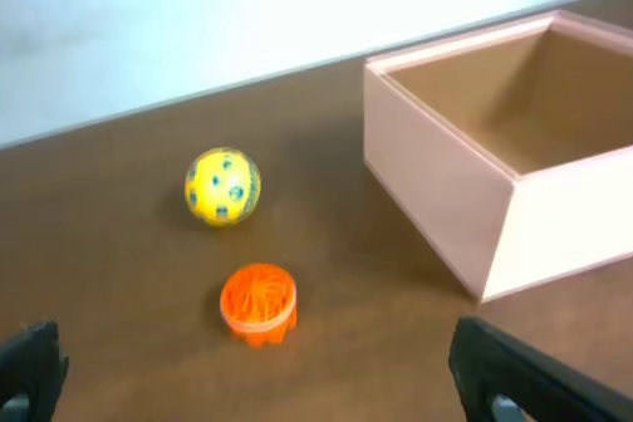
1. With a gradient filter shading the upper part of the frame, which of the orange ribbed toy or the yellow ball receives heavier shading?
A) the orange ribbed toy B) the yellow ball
B
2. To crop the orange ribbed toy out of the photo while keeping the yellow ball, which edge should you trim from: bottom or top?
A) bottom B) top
A
